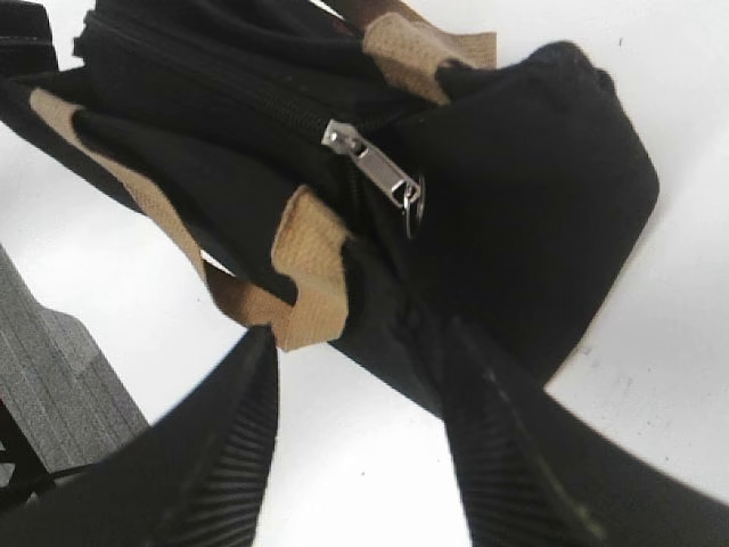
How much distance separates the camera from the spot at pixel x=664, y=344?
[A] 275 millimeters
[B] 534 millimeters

A

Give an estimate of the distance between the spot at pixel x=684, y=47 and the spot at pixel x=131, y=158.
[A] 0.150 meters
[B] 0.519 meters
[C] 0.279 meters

C

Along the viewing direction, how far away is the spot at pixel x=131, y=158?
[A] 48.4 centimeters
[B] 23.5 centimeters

B

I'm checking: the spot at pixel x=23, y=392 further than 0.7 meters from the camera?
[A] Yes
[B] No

A

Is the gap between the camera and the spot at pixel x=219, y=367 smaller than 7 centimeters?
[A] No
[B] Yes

A

